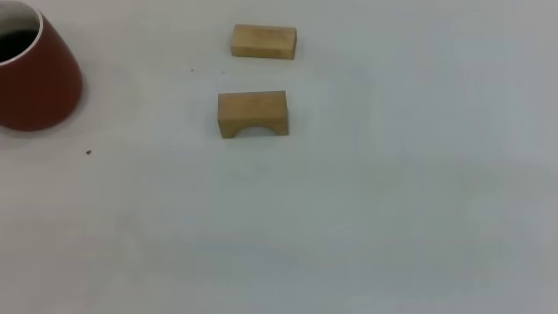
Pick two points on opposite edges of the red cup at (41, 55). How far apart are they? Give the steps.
Actual span ≈ 10.1 cm
Opposite edges: (41, 13), (41, 130)
Span in the image = 130 - 13 = 117 px
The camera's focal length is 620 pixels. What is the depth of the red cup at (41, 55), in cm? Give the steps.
Depth = focal length × actual span / span in the image = 620 × 10.1 / 117 = 53.5 cm
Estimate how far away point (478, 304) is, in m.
0.491
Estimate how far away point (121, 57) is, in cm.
61.3
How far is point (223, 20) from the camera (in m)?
0.639
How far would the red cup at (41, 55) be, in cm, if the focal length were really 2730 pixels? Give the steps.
Depth = focal length × actual span / span in the image = 2730 × 10.1 / 117 = 235.7 cm
